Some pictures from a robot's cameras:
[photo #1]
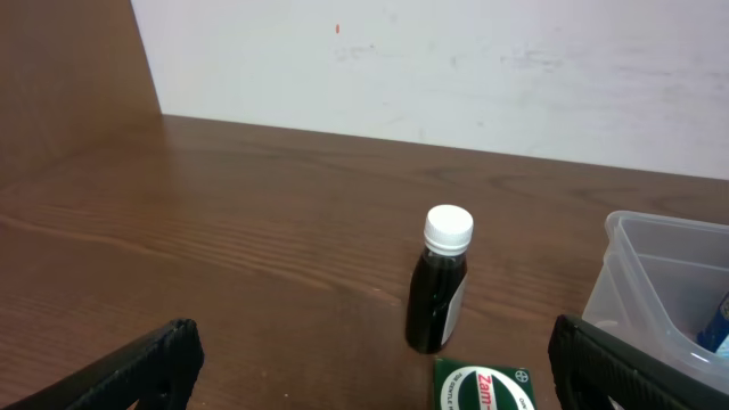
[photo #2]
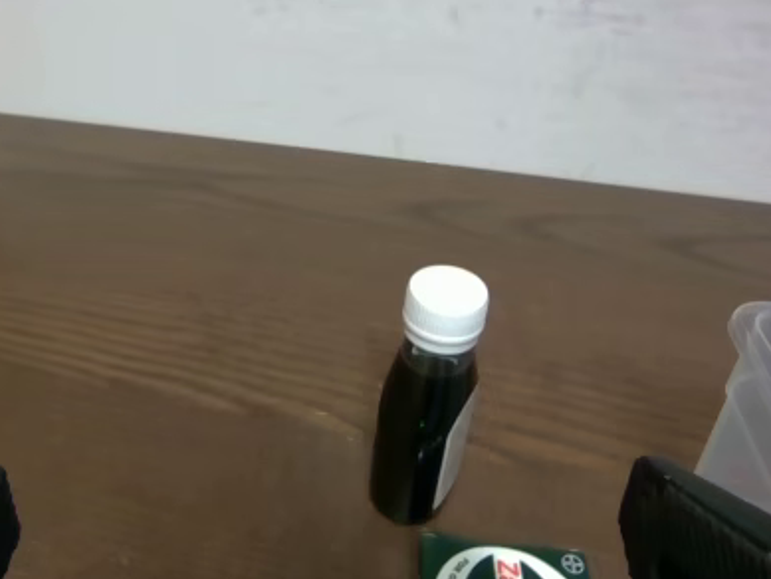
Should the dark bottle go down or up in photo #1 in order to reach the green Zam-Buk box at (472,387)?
down
